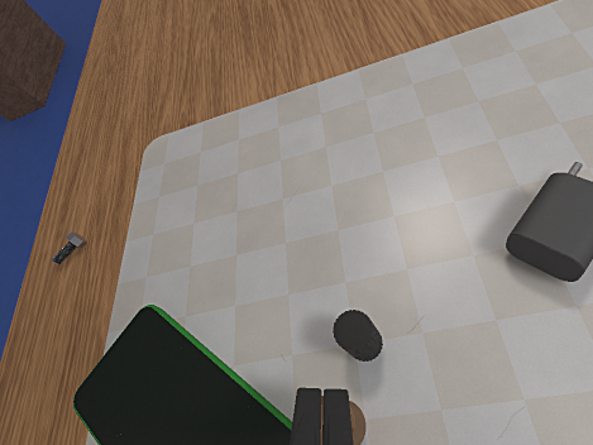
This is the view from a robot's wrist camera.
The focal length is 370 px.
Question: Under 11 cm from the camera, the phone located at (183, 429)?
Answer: No.

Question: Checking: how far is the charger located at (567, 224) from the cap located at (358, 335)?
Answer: 10.7 cm.

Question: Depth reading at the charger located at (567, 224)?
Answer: 16.0 cm.

